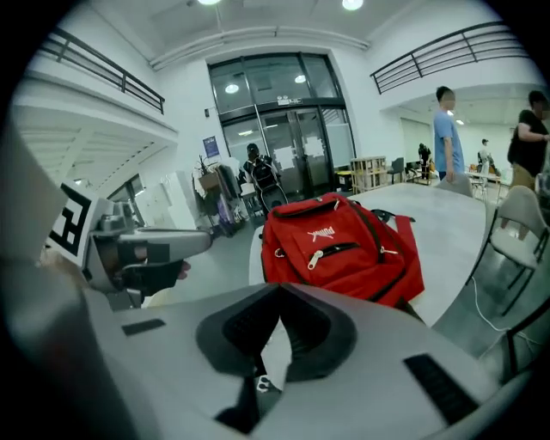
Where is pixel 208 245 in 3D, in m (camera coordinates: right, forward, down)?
(-0.085, 0.142, 0.031)

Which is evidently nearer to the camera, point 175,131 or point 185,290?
point 185,290

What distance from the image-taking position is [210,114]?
2195 millimetres

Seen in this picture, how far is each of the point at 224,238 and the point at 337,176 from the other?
3244 millimetres

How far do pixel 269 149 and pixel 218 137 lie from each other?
47.12 inches

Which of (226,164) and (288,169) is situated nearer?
(226,164)

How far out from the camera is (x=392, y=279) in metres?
0.189

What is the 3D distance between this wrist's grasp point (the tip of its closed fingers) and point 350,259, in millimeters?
213

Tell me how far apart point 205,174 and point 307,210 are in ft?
8.128

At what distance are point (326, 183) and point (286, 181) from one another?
1.128m

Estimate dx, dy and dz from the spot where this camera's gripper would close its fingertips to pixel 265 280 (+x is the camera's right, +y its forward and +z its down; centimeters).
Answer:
(-3.0, 19.4, 9.7)

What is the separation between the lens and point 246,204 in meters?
2.897

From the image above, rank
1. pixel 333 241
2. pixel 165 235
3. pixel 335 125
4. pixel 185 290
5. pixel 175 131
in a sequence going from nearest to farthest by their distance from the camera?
pixel 165 235, pixel 333 241, pixel 185 290, pixel 175 131, pixel 335 125

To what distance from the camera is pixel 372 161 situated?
79.54 inches

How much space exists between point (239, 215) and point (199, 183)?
1.029 meters

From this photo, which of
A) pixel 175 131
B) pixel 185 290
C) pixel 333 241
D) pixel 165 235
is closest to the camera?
pixel 165 235

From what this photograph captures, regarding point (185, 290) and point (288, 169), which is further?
point (288, 169)

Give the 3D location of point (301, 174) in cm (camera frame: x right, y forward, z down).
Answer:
(54.1, 322.6, -117.1)

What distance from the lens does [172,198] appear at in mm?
2237

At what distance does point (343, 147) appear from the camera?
10.452 feet

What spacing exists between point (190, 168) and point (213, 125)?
42.26 inches

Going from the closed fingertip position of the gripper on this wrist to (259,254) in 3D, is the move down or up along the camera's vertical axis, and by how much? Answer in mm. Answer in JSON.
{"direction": "down", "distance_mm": 70}

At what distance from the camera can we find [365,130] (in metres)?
2.731

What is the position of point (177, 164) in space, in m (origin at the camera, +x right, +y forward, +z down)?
(-2.307, 2.354, -1.235)

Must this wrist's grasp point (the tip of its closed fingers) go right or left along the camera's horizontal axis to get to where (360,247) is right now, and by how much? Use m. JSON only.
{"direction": "right", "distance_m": 0.198}

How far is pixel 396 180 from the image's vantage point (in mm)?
2775

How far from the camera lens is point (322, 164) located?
10.629 feet
